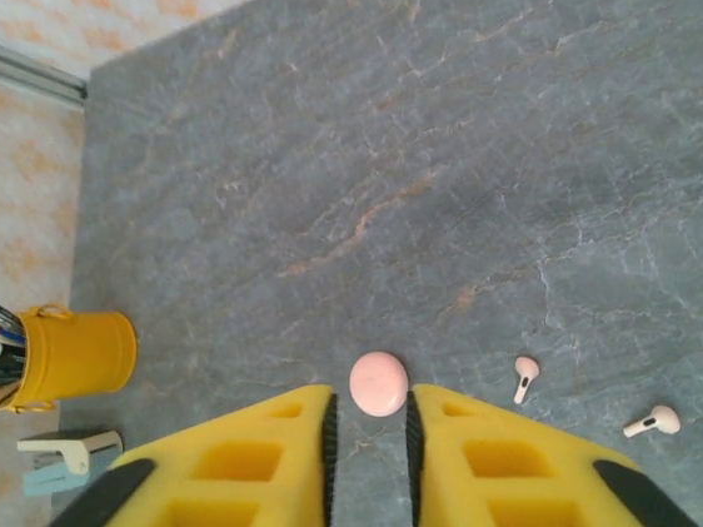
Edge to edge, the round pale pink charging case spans 46 millimetres.
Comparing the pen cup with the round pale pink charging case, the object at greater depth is the pen cup.
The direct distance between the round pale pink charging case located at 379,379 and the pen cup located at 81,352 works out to 333 millimetres.
